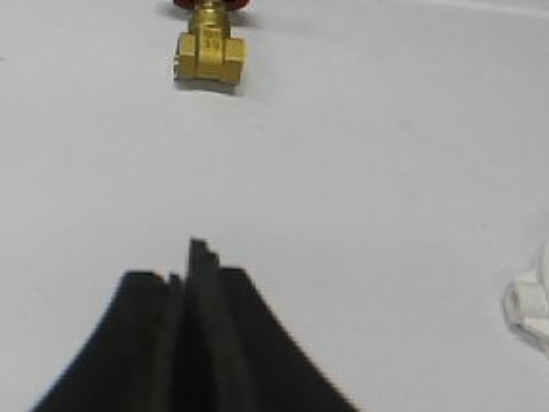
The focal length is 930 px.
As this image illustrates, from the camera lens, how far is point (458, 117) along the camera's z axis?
510 millimetres

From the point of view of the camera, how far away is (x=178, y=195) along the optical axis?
1.421 ft

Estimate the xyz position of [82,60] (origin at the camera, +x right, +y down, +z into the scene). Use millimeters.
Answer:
(-100, -76, 479)

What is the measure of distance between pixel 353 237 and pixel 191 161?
0.277 feet

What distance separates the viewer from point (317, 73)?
511 millimetres

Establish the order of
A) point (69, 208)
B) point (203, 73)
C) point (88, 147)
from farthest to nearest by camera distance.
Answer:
point (203, 73) → point (88, 147) → point (69, 208)

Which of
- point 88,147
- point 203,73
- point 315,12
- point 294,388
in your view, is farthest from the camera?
point 315,12

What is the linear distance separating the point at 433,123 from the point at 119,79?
0.548 feet

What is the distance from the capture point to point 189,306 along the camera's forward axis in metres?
0.116

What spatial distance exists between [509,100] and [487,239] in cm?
10.7

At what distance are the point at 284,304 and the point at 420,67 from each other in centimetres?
19.0

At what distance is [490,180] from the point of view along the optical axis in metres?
0.483

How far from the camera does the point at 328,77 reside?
0.510 meters

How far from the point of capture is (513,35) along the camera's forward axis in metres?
0.569

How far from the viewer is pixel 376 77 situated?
20.39 inches

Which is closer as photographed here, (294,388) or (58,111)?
(294,388)

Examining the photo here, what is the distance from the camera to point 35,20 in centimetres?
49.3

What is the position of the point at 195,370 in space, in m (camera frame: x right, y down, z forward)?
(-0.009, 0.019, 0.111)

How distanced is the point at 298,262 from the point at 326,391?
330 mm

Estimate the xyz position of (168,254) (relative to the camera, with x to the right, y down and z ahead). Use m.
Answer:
(-0.046, 0.021, 0.409)

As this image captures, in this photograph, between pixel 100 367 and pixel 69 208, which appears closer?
pixel 100 367

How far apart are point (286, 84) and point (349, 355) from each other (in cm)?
16.4

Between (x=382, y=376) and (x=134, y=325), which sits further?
(x=382, y=376)
